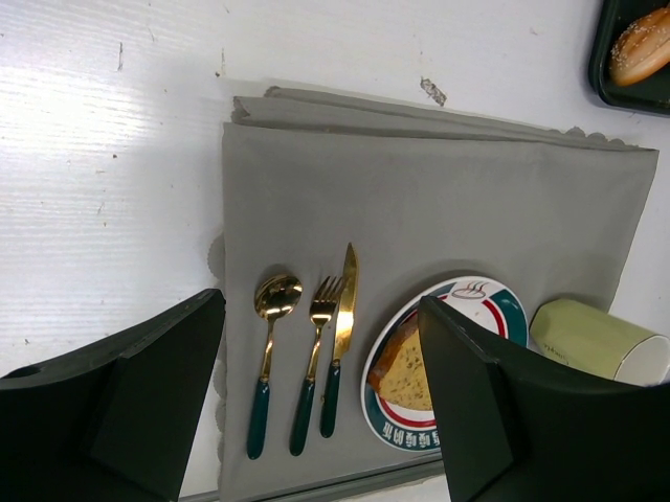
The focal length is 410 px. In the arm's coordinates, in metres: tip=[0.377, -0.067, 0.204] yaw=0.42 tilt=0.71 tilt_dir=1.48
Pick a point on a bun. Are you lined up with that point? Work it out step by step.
Bun: pixel (641, 51)
Spot straight below the gripper: (239, 217)
Offset right in the image ≈ 0.366 m
Offset up in the image ≈ 0.135 m
Image right, in the arm's axes = (cos(yaw), sin(yaw)) = (cos(0.42), sin(0.42)) = (0.913, 0.408)
Image up, in the arm's axes = (-sin(yaw), cos(yaw)) = (-0.408, 0.913)
Move = offset right × image right + offset up × image up = 0.366 × (0.913, 0.408) + 0.135 × (-0.408, 0.913) = (0.279, 0.273) m
New position = tip + move = (0.377, -0.067) + (0.279, 0.273) = (0.656, 0.206) m
Distance to move = √(0.279² + 0.273²) = 0.390 m
Lined up (within 0.02 m)? 0.390 ≥ 0.02, so no
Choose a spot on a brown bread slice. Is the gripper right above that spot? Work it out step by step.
Brown bread slice: pixel (396, 377)
Spot straight below the gripper: (239, 217)
Offset right in the image ≈ 0.126 m
Offset up in the image ≈ -0.149 m
Image right, in the arm's axes = (cos(yaw), sin(yaw)) = (cos(0.42), sin(0.42)) = (0.913, 0.408)
Image up, in the arm's axes = (-sin(yaw), cos(yaw)) = (-0.408, 0.913)
Move = offset right × image right + offset up × image up = 0.126 × (0.913, 0.408) + (-0.149) × (-0.408, 0.913) = (0.176, -0.085) m
New position = tip + move = (0.377, -0.067) + (0.176, -0.085) = (0.553, -0.152) m
Distance to move = √(0.176² + (-0.085)²) = 0.195 m
Lined up (within 0.02 m)? 0.195 ≥ 0.02, so no
